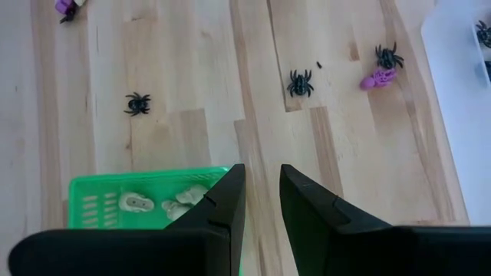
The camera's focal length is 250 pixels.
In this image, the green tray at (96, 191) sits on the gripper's left.
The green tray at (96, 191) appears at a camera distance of 24.1 cm.
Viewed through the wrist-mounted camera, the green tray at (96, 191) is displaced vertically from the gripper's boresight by 7.9 cm down.
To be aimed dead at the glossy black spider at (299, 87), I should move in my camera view up.
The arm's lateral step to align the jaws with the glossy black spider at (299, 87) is 5.0 cm right.
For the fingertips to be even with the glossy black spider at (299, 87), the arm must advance 17.1 cm.
